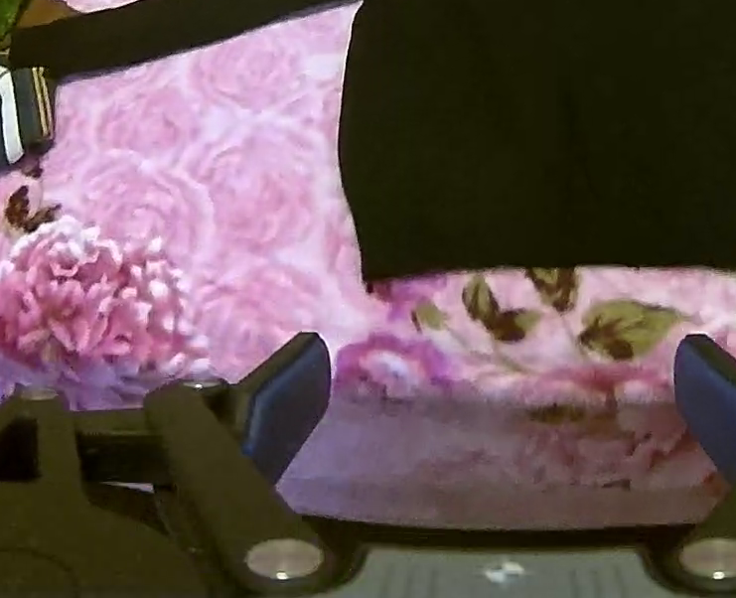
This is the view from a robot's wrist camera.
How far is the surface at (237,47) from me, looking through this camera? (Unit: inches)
29 inches
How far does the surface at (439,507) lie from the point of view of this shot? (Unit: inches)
29 inches
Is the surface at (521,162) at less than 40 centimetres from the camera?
no
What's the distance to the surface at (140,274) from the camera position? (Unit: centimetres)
60 centimetres
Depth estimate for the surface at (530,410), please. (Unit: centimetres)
53 centimetres
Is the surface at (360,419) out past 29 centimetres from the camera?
yes
